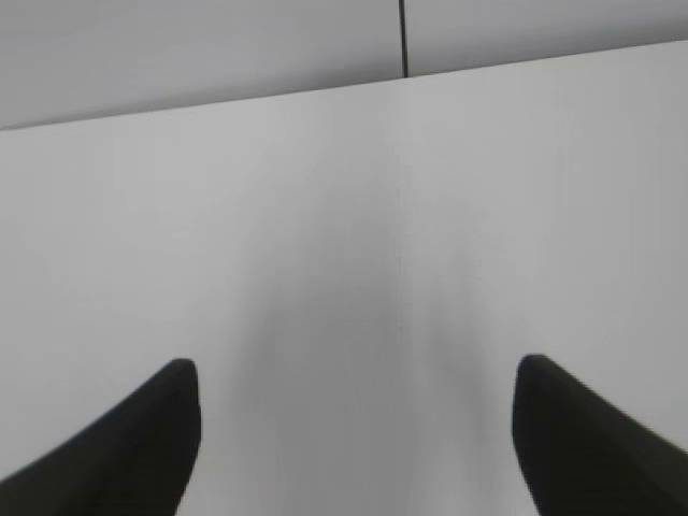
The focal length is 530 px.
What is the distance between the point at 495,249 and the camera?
0.284 m

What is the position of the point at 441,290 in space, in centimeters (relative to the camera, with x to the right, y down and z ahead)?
(5.2, 2.7, 28.1)

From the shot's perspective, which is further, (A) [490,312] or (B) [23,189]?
(B) [23,189]

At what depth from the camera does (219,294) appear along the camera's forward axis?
30.5 cm

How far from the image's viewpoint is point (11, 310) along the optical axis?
32.8 cm

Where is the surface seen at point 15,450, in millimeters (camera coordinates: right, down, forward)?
(-178, 114, 288)

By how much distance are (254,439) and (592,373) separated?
0.548ft

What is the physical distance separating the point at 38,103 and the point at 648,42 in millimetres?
403

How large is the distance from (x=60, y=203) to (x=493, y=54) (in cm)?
30.0

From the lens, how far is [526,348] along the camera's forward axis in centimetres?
26.0

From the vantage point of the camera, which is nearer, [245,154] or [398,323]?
[398,323]

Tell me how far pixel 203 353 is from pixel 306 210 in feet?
0.330

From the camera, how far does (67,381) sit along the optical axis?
0.986ft

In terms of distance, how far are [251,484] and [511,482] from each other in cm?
12.2

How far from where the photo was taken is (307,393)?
0.891 ft

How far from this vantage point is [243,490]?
258 millimetres

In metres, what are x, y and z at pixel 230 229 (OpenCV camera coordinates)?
(-0.069, -0.007, 0.323)

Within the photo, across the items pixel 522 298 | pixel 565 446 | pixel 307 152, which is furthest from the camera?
pixel 307 152

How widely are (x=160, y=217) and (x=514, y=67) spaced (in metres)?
0.242

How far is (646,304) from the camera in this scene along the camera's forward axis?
10.16 inches

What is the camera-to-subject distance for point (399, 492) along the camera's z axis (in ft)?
0.804

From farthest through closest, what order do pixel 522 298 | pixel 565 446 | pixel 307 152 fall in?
pixel 307 152 → pixel 522 298 → pixel 565 446

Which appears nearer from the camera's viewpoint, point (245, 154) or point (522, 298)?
point (522, 298)
